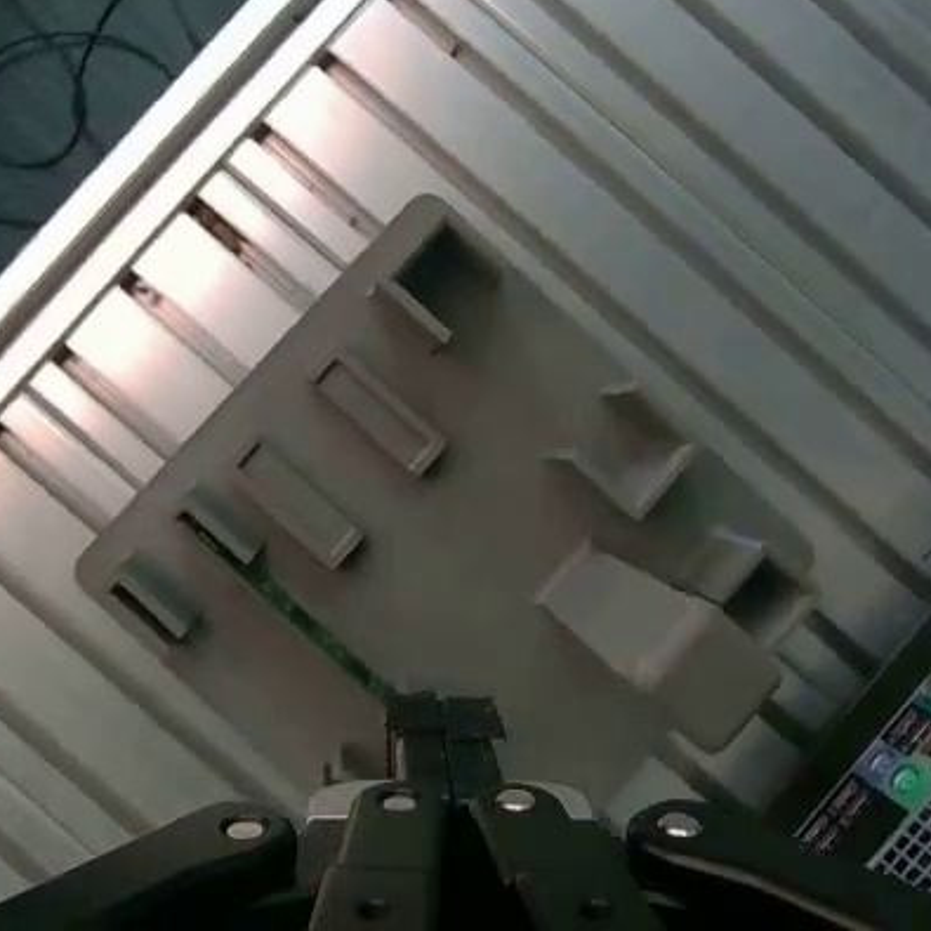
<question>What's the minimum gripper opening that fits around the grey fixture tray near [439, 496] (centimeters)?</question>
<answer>Just about 21.6 centimeters.</answer>
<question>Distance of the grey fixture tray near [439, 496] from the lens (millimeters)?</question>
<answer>About 365 millimeters from the camera.</answer>
